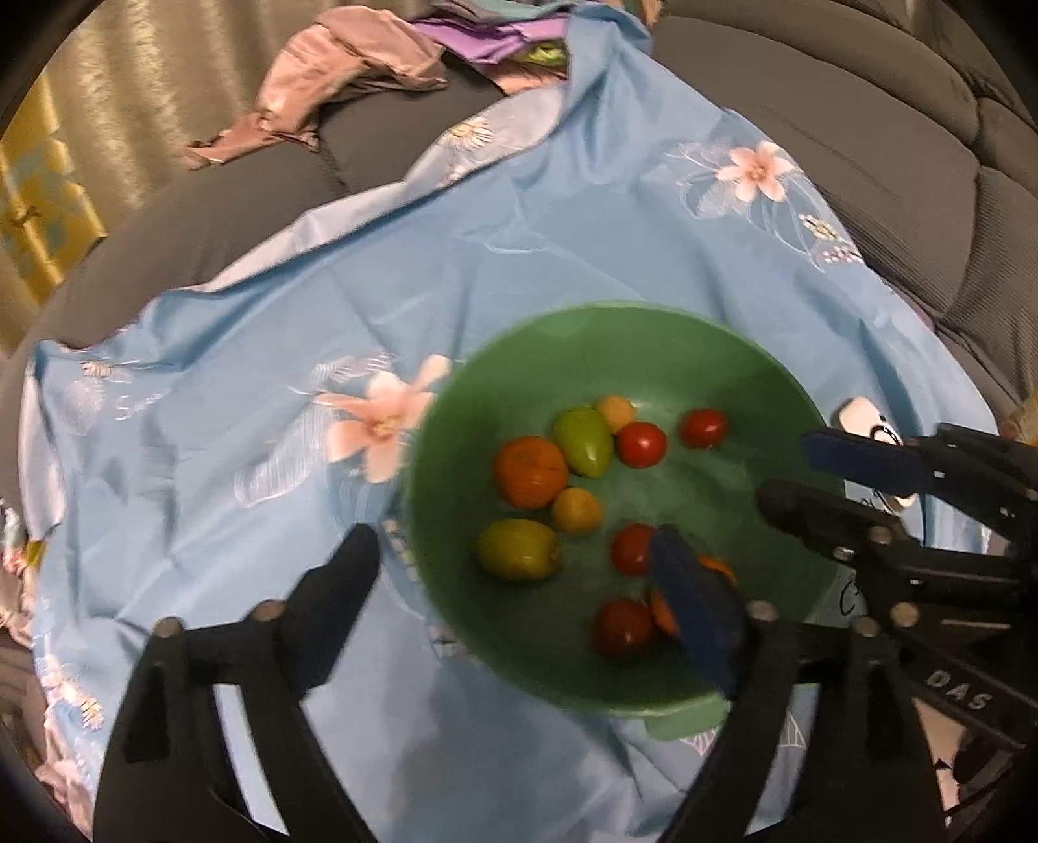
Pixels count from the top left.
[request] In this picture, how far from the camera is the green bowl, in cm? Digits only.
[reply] 21.9
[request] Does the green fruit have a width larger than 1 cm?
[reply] Yes
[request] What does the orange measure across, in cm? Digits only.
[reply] 4.1
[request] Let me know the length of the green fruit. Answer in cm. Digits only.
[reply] 4.4
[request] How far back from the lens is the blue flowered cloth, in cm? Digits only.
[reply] 31.4
